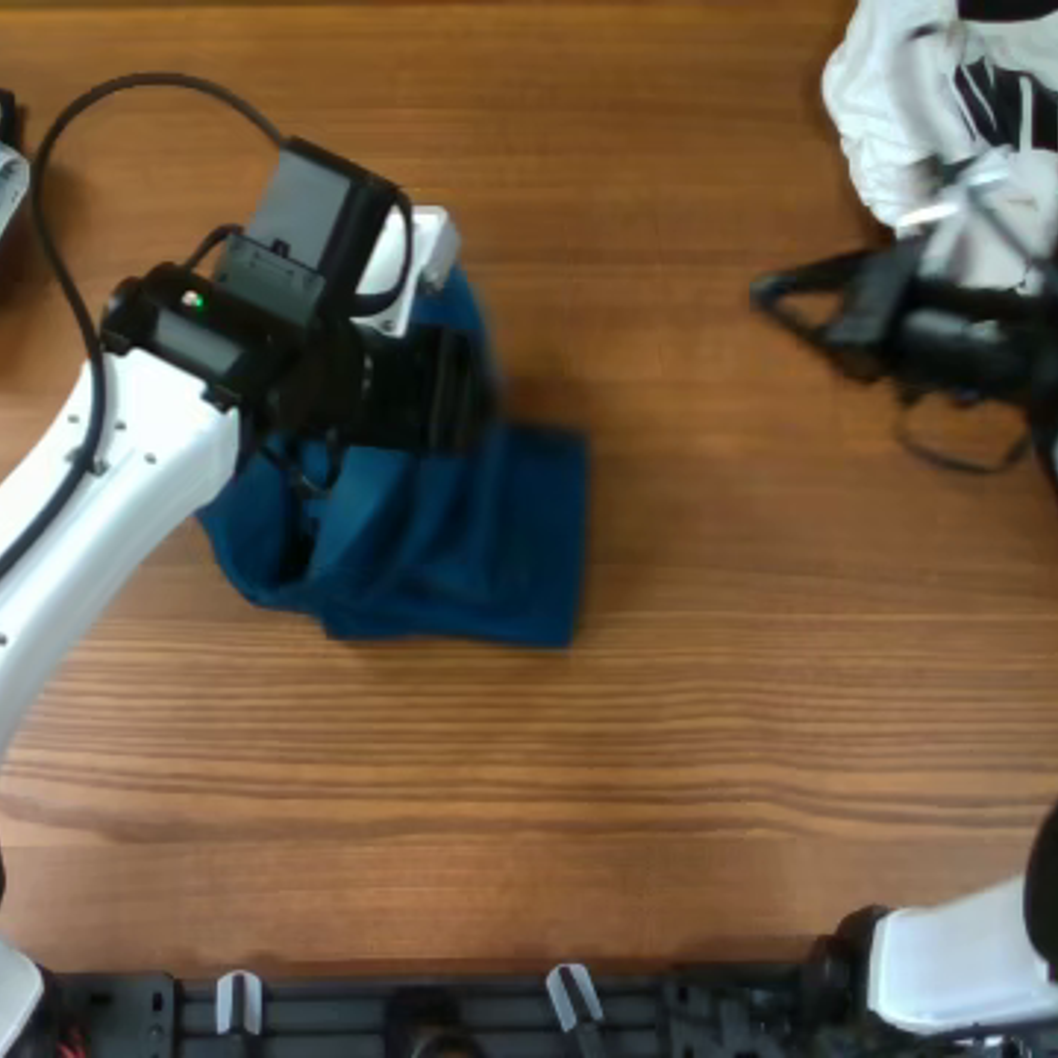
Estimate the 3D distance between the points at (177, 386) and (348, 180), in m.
0.129
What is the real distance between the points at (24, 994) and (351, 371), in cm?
34.9
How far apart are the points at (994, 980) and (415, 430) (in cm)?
36.2
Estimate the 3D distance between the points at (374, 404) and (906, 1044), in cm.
42.9
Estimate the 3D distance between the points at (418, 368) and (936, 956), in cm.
37.5
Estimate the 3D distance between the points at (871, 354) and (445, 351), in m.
0.228
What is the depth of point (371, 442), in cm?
70.4
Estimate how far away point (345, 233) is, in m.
0.605
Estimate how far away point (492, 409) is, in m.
0.762
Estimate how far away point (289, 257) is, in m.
0.591
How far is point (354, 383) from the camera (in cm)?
66.0
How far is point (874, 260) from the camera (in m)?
0.742
